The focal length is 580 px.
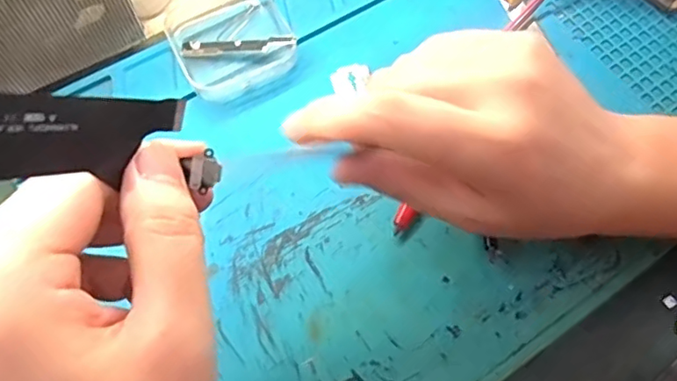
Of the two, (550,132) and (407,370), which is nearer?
(550,132)

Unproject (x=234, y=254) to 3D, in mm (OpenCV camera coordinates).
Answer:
(-50, 30, 289)

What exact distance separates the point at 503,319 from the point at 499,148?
110mm

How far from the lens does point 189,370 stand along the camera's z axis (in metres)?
0.161

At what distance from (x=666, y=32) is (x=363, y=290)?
23.9 centimetres

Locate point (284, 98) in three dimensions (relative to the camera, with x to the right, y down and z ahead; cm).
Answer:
(-2.9, -5.2, 32.1)

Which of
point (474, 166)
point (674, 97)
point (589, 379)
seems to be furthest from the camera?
point (674, 97)

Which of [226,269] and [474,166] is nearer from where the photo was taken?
[474,166]

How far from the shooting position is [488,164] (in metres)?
0.201

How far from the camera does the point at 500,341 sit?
0.889 feet

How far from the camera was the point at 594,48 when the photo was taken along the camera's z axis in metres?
0.329

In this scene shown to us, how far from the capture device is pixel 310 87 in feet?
1.064

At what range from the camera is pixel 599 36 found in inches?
13.07

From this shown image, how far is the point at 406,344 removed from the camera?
10.68 inches

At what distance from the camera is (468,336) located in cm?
27.2

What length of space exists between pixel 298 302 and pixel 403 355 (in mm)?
54

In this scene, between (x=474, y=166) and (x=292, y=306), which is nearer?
(x=474, y=166)

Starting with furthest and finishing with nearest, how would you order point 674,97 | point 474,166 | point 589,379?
point 674,97 > point 589,379 > point 474,166

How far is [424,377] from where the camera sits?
266 millimetres

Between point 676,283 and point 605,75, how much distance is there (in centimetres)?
12.0

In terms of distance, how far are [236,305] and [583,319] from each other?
0.163 metres

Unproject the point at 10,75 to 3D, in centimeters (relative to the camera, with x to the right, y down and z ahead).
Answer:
(-16.7, -6.0, 29.9)

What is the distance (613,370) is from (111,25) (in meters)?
0.306
